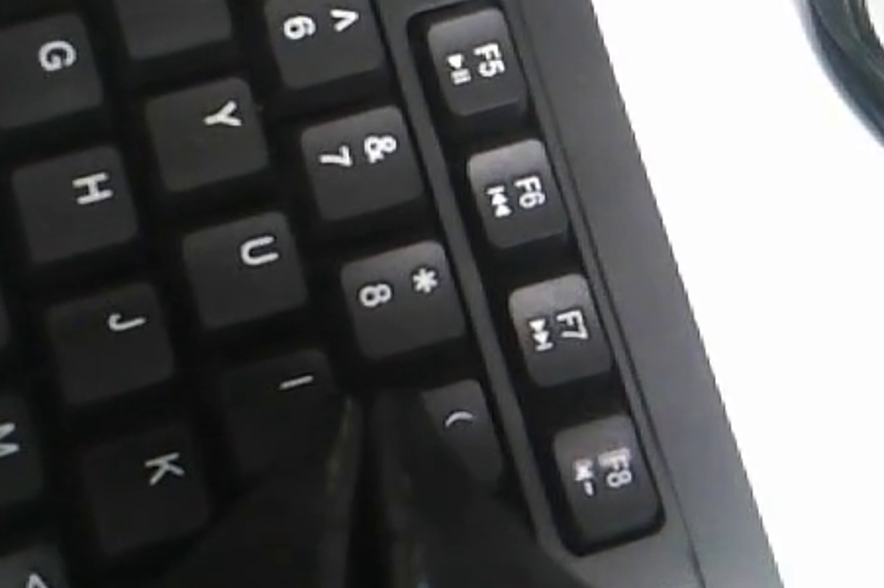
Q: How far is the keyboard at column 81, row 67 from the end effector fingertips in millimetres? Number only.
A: 69
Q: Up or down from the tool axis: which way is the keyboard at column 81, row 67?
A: up
